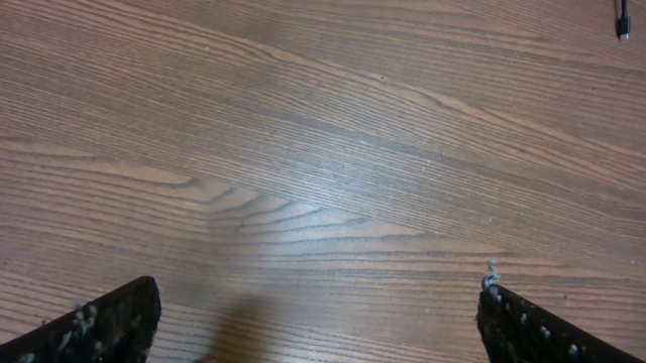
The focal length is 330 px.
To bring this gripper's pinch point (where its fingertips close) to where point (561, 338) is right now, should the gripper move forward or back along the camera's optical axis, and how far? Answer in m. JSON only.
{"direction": "back", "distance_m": 0.030}

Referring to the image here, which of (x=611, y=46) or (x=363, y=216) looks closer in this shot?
(x=363, y=216)

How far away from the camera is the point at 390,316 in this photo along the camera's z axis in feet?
1.118

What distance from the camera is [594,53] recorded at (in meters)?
0.434

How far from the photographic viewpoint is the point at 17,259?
0.292 metres

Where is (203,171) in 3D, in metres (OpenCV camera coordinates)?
(-0.122, -0.010, 0.330)

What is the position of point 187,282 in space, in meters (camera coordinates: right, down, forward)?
(-0.131, 0.097, 0.313)

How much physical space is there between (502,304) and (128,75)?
0.375m

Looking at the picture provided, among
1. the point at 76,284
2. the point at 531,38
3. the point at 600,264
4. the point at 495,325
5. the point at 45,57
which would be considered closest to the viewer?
the point at 495,325

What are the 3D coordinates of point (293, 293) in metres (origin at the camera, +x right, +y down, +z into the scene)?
(-0.031, 0.112, 0.328)

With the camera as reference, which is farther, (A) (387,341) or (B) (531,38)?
(B) (531,38)

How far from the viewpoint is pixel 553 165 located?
15.73 inches

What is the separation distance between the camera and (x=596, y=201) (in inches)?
15.85

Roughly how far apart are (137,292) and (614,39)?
24.15 inches

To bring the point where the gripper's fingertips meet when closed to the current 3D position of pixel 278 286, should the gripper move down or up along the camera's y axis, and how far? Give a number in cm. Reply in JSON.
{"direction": "down", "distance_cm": 7.1}

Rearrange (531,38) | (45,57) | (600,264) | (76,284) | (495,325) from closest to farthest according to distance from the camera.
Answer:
(495,325) < (76,284) < (45,57) < (600,264) < (531,38)

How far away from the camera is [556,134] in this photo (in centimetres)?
40.7

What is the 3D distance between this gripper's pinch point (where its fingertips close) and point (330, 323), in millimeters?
259

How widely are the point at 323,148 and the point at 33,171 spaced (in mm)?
277

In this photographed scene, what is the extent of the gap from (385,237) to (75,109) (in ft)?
1.107

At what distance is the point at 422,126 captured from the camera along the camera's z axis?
377 mm

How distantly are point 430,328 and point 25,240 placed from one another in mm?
401

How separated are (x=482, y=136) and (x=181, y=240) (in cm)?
35.4

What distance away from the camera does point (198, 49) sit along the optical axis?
0.346 m

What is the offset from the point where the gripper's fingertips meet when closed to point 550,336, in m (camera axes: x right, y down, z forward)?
(0.048, -0.001, -0.027)

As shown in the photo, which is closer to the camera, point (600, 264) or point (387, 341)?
point (387, 341)

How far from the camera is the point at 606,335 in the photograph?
0.379 m
